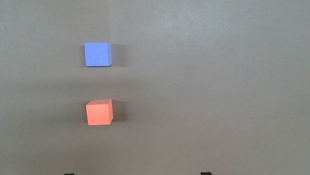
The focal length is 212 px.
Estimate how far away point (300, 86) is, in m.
0.641
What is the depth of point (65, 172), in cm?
71.5
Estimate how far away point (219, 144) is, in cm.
68.9
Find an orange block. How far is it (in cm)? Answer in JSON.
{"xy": [99, 112], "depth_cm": 59.5}
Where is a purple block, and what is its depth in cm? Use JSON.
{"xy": [97, 54], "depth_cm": 56.0}
